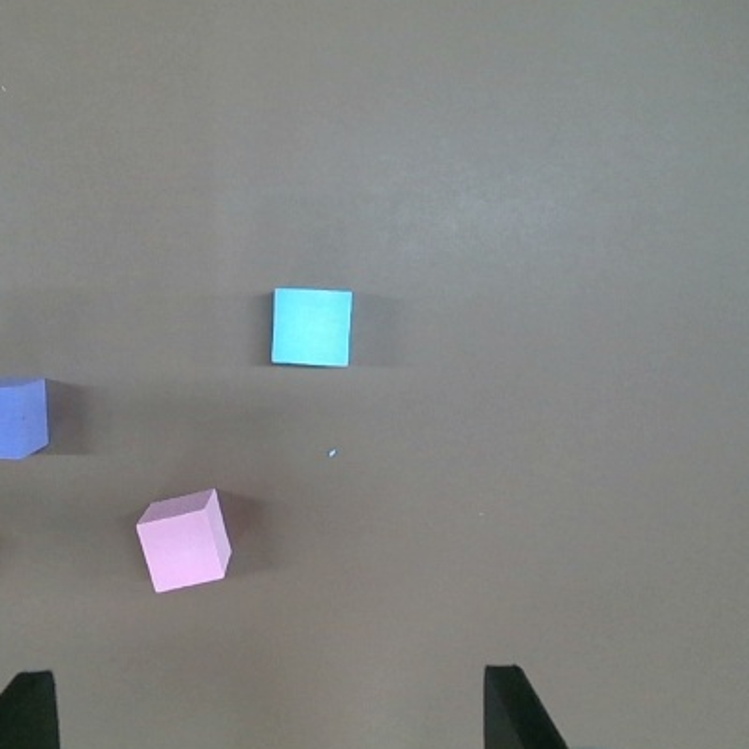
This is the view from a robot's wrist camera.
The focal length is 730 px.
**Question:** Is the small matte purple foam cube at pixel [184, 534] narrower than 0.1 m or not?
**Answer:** Yes

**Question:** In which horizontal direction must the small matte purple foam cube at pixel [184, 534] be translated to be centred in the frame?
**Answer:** Right

